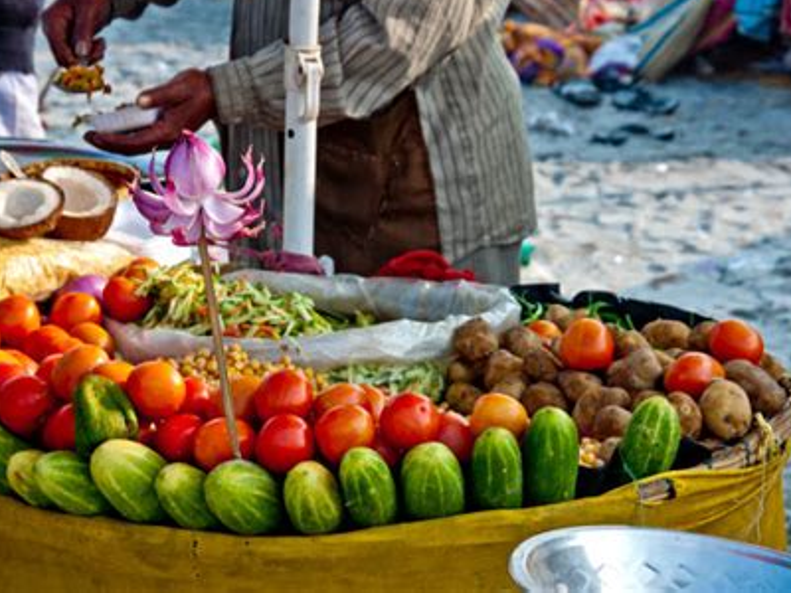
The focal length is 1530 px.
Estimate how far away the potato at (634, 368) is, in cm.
312.7
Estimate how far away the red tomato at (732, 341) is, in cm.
324.4
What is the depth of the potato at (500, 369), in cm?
320.1
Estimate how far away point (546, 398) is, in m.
3.135
